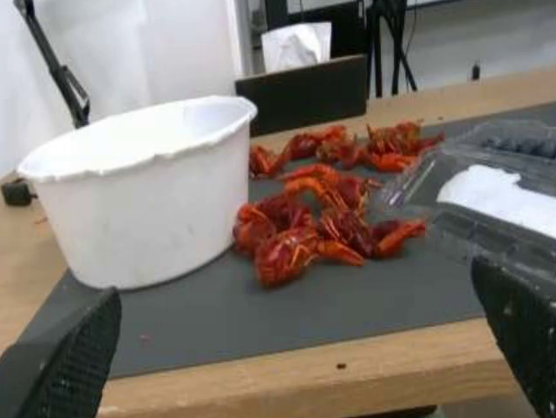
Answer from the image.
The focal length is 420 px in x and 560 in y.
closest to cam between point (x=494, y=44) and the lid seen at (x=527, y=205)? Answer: The lid seen at (x=527, y=205) is nearer the lens.
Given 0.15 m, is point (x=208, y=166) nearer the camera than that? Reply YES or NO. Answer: NO
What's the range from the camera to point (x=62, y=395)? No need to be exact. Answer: Around 8 cm.
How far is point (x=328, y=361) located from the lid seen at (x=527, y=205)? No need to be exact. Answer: Around 19 cm.
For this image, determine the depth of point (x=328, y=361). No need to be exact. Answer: Approximately 26 cm.
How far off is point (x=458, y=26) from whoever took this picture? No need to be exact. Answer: It's about 291 cm away.
